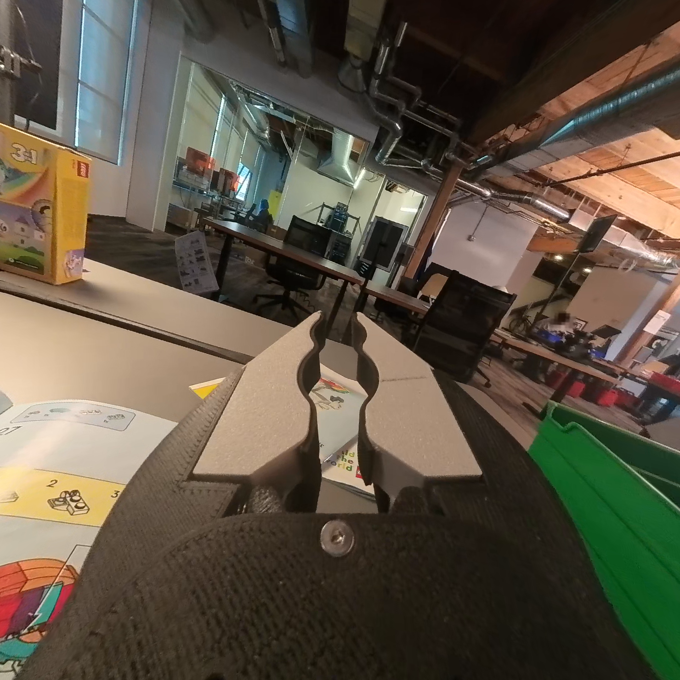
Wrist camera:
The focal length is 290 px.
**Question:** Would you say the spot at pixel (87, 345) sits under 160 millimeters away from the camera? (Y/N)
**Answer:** N.

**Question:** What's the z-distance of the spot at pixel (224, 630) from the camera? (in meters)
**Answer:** 0.040 meters.

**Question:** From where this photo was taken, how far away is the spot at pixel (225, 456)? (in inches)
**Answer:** 2.7 inches.

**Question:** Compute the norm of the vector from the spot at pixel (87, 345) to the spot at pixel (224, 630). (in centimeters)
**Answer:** 29.1 centimeters.

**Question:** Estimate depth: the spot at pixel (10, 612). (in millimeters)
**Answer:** 95 millimeters.

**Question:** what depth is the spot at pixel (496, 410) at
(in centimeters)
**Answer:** 47.4 centimeters.

